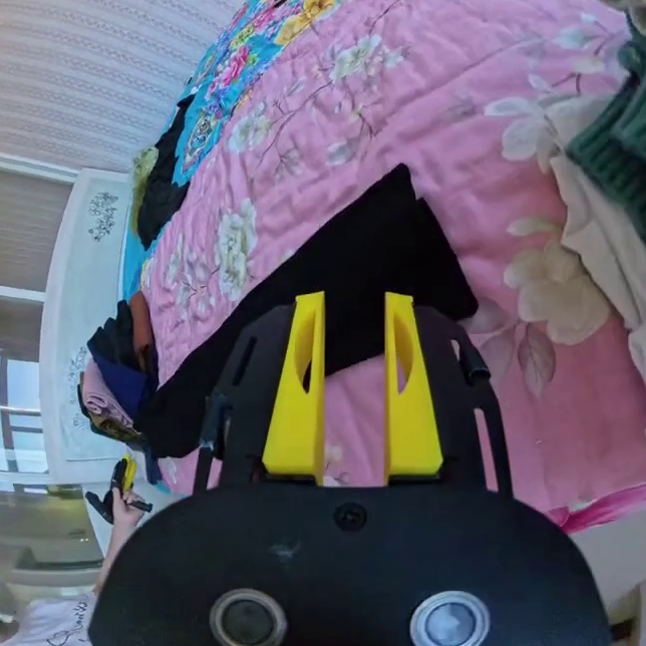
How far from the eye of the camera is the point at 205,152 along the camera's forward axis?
2.159ft

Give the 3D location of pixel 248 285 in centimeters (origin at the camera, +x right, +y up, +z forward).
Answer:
(-11.5, 5.6, 42.4)

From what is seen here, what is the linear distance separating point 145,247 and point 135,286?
0.23m

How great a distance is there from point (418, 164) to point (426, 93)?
0.09 metres

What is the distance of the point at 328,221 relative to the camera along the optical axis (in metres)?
0.30

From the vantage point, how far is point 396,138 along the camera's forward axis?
23.8cm

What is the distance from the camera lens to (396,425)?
69mm

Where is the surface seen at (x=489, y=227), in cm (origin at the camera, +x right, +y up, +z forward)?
(12.4, 7.1, 18.0)

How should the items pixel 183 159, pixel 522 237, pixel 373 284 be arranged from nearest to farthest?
pixel 522 237 < pixel 373 284 < pixel 183 159

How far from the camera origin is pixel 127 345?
2.568 ft

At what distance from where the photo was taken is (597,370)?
12.5cm

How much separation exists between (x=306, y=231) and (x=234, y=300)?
197 mm

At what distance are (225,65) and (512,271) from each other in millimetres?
1133

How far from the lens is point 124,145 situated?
1.38m

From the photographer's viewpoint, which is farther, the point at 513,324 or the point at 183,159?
the point at 183,159

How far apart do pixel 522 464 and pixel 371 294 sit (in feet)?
0.62

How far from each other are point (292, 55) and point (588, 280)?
622 millimetres

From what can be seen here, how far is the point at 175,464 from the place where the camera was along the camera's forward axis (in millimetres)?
713

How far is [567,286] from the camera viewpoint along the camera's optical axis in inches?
5.61

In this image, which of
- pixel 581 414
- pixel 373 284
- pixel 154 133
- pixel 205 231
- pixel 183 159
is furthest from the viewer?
pixel 154 133

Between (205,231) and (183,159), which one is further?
(183,159)

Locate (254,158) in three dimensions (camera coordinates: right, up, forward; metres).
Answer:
(-0.125, 0.278, 0.429)

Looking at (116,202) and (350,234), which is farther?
(116,202)
